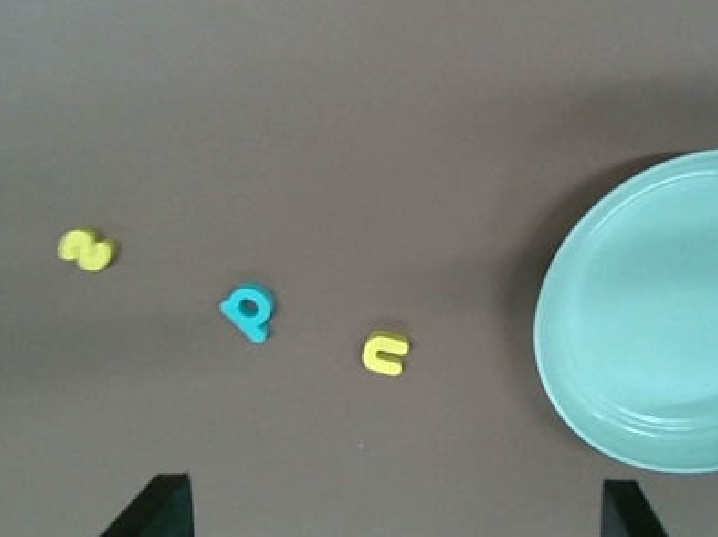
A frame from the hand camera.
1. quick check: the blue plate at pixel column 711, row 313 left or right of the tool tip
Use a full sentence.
To bring the tool in line with the blue plate at pixel column 711, row 313, nudge it right.
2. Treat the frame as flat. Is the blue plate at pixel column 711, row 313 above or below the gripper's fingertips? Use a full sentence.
The blue plate at pixel column 711, row 313 appears above the gripper's fingertips in the frame.
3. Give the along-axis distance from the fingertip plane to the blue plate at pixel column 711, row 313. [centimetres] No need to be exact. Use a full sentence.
The approach-axis offset between the TCP and the blue plate at pixel column 711, row 313 is 25 cm.
